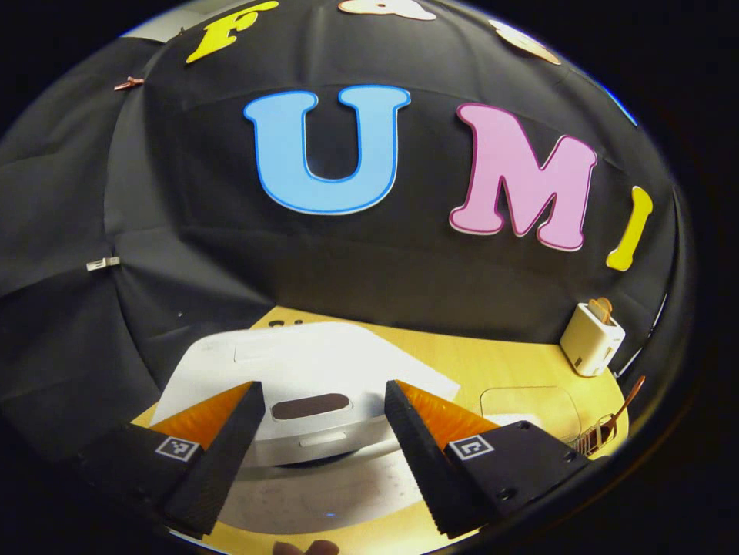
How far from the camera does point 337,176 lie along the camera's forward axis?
0.438 meters

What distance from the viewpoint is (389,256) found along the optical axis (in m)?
0.525

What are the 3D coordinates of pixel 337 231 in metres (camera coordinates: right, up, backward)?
(-0.065, 0.110, -0.506)

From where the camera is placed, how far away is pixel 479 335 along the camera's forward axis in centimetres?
62.9

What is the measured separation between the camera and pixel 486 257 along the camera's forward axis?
0.492 meters

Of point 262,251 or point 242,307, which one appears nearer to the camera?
point 262,251

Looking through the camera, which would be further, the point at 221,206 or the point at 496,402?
the point at 221,206

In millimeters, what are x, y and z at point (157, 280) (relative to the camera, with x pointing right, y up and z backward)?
(-625, -5, -534)

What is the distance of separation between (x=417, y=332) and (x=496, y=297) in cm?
23.6

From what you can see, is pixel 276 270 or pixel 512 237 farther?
pixel 276 270

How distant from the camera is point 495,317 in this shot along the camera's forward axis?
58.4 cm

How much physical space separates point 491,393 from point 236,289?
0.747 m

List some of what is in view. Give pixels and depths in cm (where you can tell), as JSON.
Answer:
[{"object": "dark oval panel", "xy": [321, 405]}, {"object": "rice cooker", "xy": [309, 378]}, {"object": "yellow wooden tabletop", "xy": [493, 362], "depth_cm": 54.8}, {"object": "small white toaster", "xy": [592, 338]}]

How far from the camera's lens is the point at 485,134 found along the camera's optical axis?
35.3 centimetres

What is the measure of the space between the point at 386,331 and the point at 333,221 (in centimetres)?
35.2

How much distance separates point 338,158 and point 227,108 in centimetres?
31.4

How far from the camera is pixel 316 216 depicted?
0.489 metres

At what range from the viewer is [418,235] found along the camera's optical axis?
487mm
